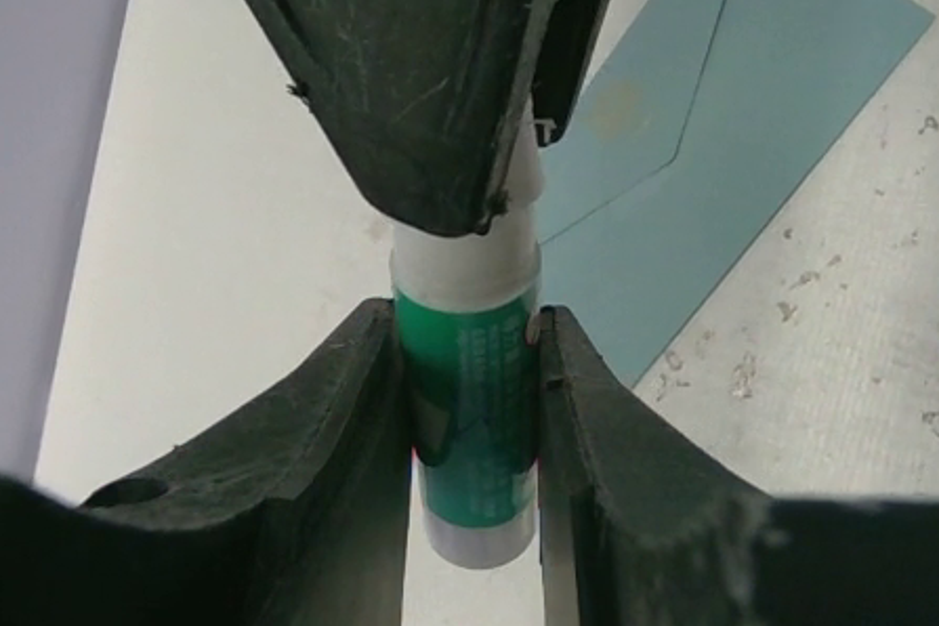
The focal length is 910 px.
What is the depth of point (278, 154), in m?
0.55
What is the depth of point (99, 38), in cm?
62.2
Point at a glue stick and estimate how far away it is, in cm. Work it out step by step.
Location: (461, 278)
Edges: (400, 343), (531, 346)
Size in the image = sqrt((531 - 400)^2 + (346 - 343)^2) = 131 px
Physical size ≈ 1.7 cm
Depth = focal length * physical size / size in the image = 910 * 1.7 / 131 = 11.8 cm
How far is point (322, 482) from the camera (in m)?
0.08
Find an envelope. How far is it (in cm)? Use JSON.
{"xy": [771, 36], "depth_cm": 39.5}
